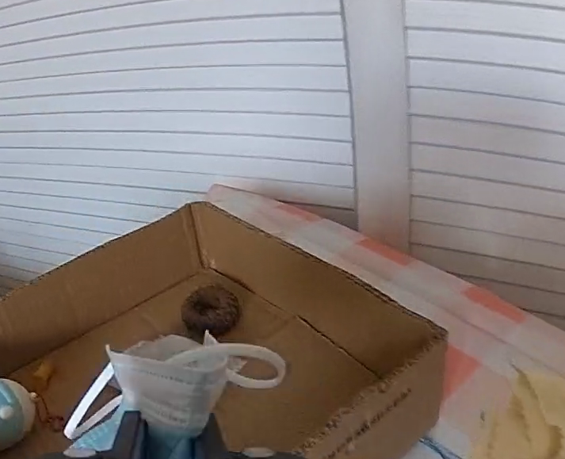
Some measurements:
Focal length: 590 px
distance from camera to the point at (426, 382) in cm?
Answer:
30.3
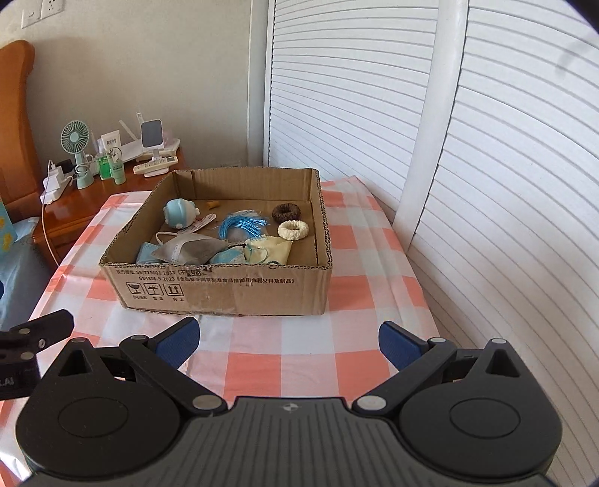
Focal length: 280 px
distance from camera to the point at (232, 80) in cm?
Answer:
87.0
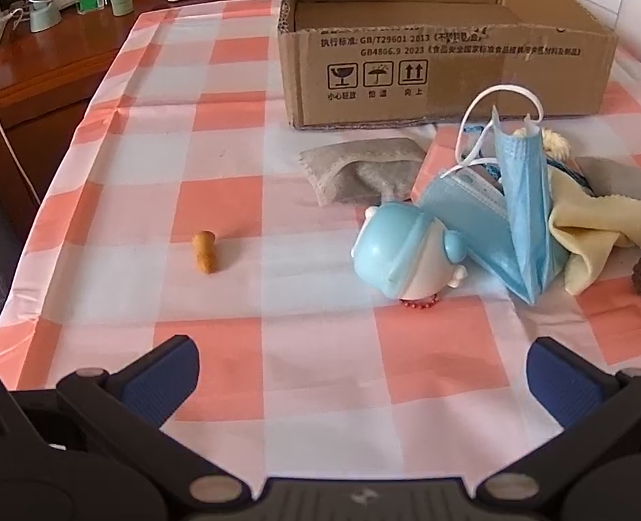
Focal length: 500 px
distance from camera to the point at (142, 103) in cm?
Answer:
38.5
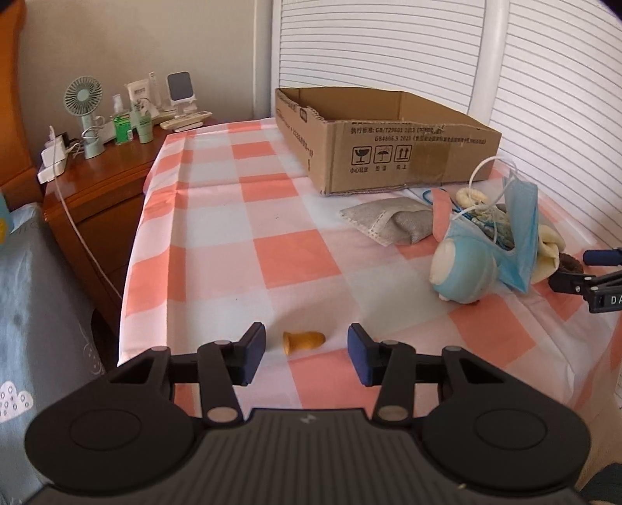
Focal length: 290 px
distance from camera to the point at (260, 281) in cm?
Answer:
20.2
